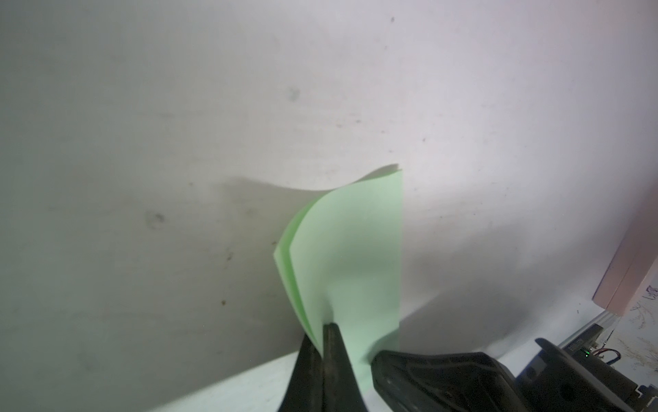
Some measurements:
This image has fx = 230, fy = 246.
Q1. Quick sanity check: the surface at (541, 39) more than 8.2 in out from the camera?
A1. No.

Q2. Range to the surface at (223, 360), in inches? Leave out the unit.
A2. 3.3

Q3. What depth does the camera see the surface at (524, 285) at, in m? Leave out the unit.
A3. 0.183

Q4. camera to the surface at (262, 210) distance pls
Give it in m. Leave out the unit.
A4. 0.068

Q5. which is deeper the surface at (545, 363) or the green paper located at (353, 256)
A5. surface at (545, 363)

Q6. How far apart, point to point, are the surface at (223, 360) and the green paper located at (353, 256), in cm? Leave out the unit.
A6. 5.8

